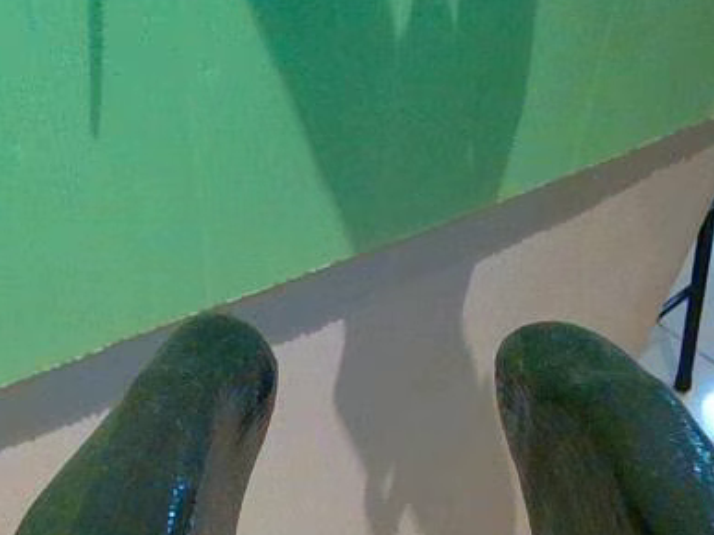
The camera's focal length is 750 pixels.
The distance between the camera and the surface at 530,392 comes out to 90 mm.
The depth of the surface at 95,207 is 228 mm.
The surface at 11,71 lies at a distance from the surface at 95,207 of about 49 mm.
As for the surface at 126,320 and the surface at 11,71, the farther away is the surface at 126,320.
Along the camera's viewing axis, the surface at 0,452 is 273 mm out.
